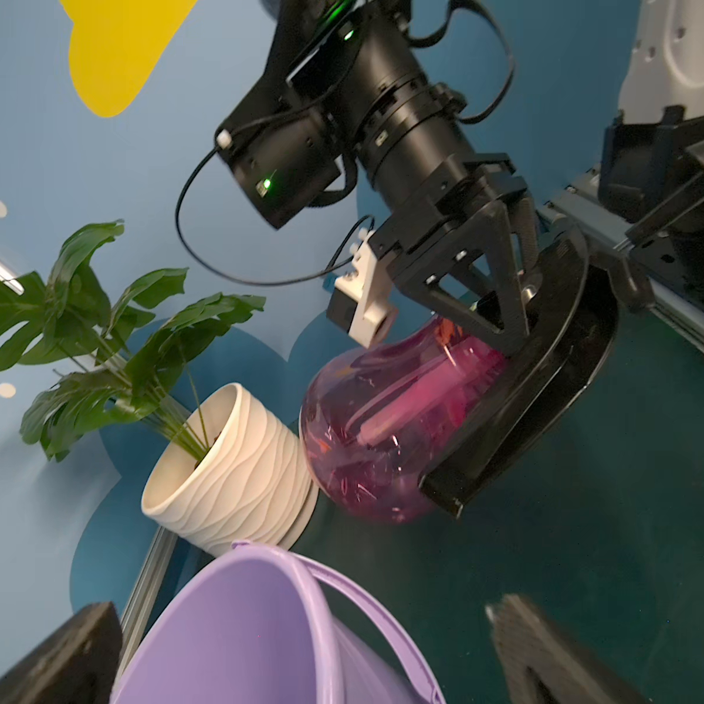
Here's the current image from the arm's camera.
Operator: Say whether the white ribbed plant pot at (248, 494) appears up or down from the leafy green plant at (60, 321) in the image.
Robot: down
Operator: Are my jaws positioned on the left of the leafy green plant at (60, 321)? (Y/N)
Robot: N
Operator: which way from the jaws is the white ribbed plant pot at (248, 494) in the image, right or left?
Robot: left
Operator: Would going 50 centimetres forward take the gripper's fingertips beyond the leafy green plant at (60, 321)? (Y/N)
Robot: Y
Operator: After the gripper moves 60 centimetres in its pointing direction, are the fingertips beyond the point level with the white ribbed plant pot at (248, 494)? (Y/N)
Robot: Y
